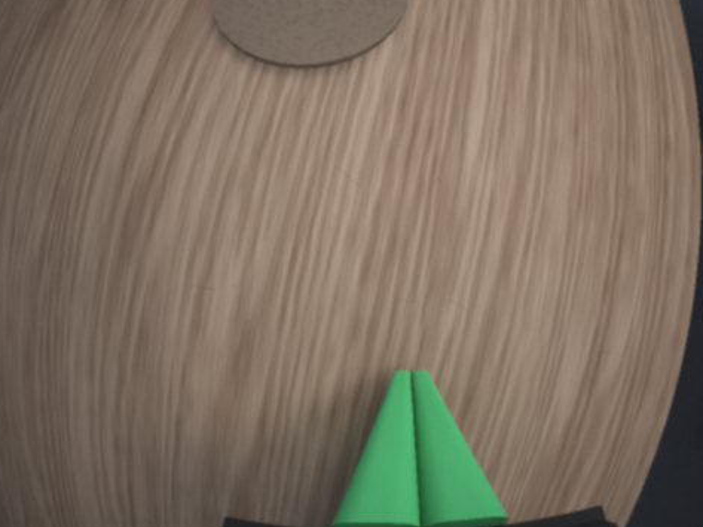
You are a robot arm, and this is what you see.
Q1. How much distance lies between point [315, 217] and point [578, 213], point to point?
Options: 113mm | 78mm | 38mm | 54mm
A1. 113mm

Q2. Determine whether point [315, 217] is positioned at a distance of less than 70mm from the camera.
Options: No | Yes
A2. No

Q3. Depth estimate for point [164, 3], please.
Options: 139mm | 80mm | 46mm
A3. 139mm

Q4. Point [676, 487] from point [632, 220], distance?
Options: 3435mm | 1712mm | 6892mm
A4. 1712mm

